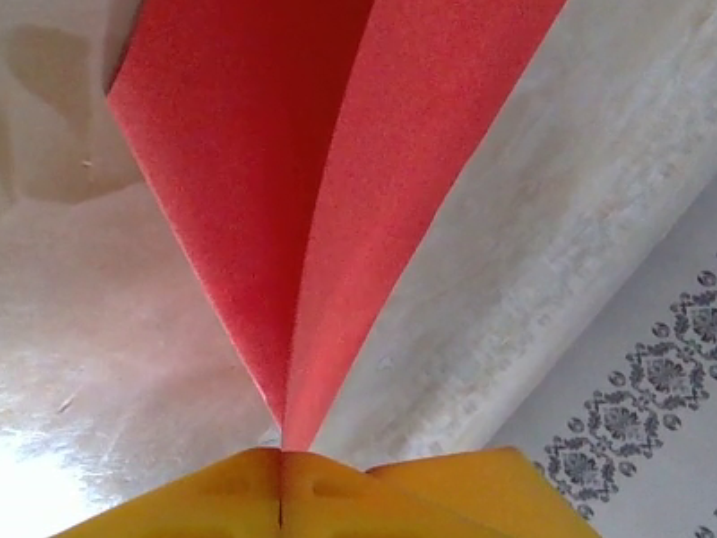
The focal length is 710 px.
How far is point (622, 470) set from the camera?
68.0 cm

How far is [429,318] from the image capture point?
0.233 metres

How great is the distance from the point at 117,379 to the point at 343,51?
0.065 meters

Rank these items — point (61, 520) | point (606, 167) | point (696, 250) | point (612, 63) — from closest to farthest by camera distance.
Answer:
point (61, 520), point (612, 63), point (606, 167), point (696, 250)

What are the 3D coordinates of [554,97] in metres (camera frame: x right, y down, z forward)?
(0.049, -0.043, 0.182)

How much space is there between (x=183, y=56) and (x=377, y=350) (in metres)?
0.151

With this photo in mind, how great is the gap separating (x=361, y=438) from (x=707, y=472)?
19.34 inches

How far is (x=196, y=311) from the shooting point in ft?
0.391

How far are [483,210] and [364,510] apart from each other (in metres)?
0.137

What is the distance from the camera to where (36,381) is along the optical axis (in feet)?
0.323

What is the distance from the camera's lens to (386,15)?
3.75 inches

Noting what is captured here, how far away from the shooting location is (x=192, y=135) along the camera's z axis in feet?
0.269

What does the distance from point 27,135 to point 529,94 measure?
12.7cm

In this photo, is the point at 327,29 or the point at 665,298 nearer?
the point at 327,29

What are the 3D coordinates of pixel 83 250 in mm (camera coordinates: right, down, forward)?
(-36, -2, 88)

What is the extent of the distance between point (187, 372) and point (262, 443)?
0.224 ft

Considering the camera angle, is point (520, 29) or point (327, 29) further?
point (520, 29)

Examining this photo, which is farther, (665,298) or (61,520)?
(665,298)

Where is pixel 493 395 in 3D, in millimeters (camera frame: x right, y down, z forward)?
(87, 82, 477)

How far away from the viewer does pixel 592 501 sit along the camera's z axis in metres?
0.691

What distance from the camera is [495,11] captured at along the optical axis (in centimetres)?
12.3

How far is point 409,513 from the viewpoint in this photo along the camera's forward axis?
0.075m

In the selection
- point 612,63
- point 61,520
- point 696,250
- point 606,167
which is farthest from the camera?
point 696,250
